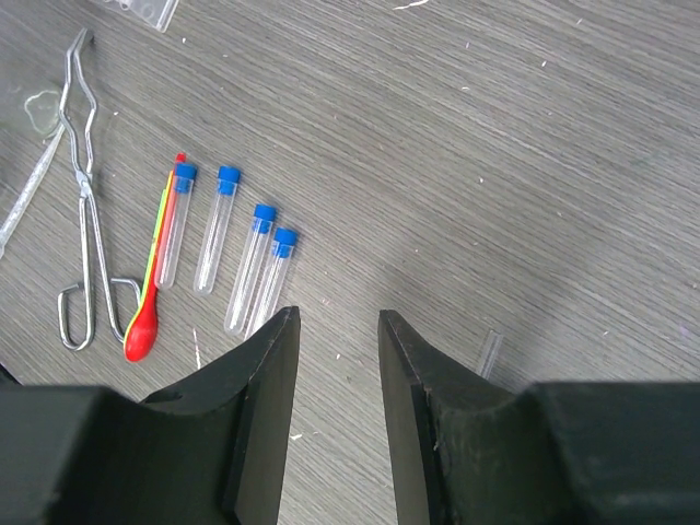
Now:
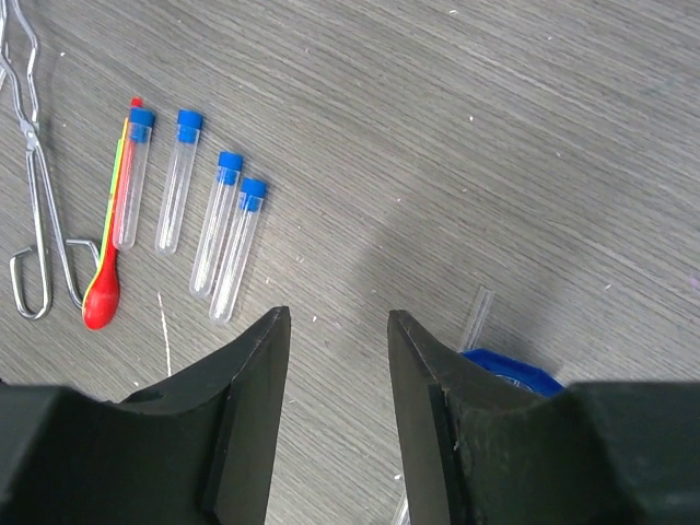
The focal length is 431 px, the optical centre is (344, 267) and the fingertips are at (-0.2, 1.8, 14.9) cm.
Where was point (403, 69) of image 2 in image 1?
[420, 136]
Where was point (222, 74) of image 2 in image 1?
[259, 135]
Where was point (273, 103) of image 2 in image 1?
[305, 162]
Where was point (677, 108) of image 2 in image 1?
[663, 177]
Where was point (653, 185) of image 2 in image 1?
[644, 243]
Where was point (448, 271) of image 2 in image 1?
[461, 316]
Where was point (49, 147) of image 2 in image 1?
[99, 194]
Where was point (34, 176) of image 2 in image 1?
[85, 220]
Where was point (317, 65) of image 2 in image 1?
[344, 129]
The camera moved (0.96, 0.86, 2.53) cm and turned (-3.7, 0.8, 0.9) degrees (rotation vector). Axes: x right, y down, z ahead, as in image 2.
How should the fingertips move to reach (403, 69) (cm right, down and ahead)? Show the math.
Match in image 1: (420, 136)
Lens distortion: small
Without the rotation = (420, 136) rotated by (3.7, -0.8, -0.9) degrees = (413, 104)
Shift in y = 104 - 69 = 35 px
Pixels from centre = 104 - 267 = -163 px
Depth = (focal length * move down - pixels from centre * move ahead) / shift = (431 * 0.86 - (-163) * 2.53) / 35 = (370.66 - (-412.39)) / 35 = 783.05 / 35 = 22.4 cm
Right of the camera = (x - centre x) * depth / focal length = (403 - 344) * 22.4 / 431 = 3.1 cm
Down from the camera = (y - centre y) * depth / focal length = (69 - 267) * 22.4 / 431 = -10.3 cm
From the fingertips = (right, down, depth) - fingertips = (3.1, -10.3, 22.4) - (-0.2, 1.8, 14.9) = (3.3, -12.1, 7.5) cm
Is that point where the fingertips would close? no
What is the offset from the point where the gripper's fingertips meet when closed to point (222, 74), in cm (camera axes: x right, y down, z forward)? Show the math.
Match in image 1: (259, 135)
Lens distortion: small
Without the rotation = (259, 135) rotated by (3.7, -0.8, -0.9) degrees = (248, 105)
Shift in y = 105 - 74 = 31 px
Pixels from centre = 105 - 267 = -162 px
Depth = (focal length * move down - pixels from centre * move ahead) / shift = (431 * 0.86 - (-162) * 2.53) / 31 = (370.66 - (-409.86)) / 31 = 780.52 / 31 = 25.2 cm
Right of the camera = (x - centre x) * depth / focal length = (222 - 344) * 25.2 / 431 = -7.1 cm
Down from the camera = (y - centre y) * depth / focal length = (74 - 267) * 25.2 / 431 = -11.3 cm
From the fingertips = (right, down, depth) - fingertips = (-7.1, -11.3, 25.2) - (-0.2, 1.8, 14.9) = (-6.9, -13.1, 10.3) cm
Is that point where the fingertips would close? no
